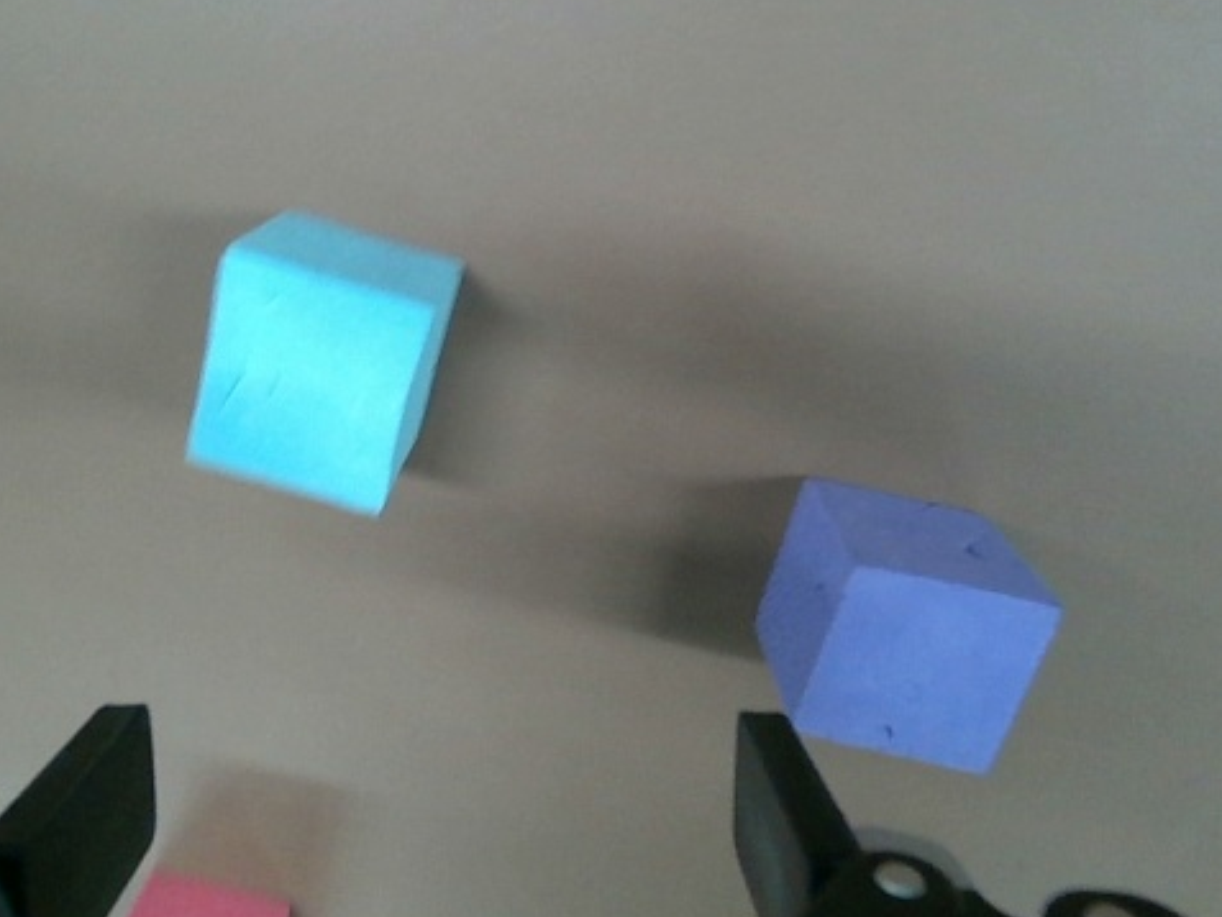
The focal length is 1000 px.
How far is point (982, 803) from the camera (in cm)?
37.3
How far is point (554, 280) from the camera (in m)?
0.325
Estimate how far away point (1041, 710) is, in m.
0.359
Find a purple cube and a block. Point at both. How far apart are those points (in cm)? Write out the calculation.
Purple cube: at (903, 628), depth ≈ 28.0 cm
Block: at (321, 362), depth ≈ 27.4 cm
Difference in the image plane ≈ 18.0 cm
Depth difference = 28.0 - 27.4 = 0.6 cm
Total distance = sqrt(difference in the image plane^2 + depth difference^2) = sqrt(18.0^2 + 0.6^2) = 18.0 cm
